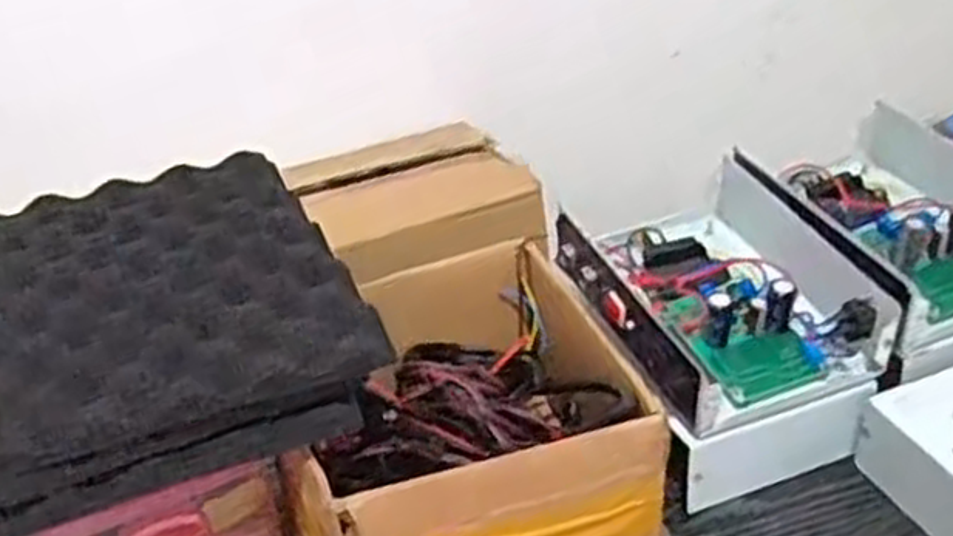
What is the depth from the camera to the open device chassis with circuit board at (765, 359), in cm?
74.7
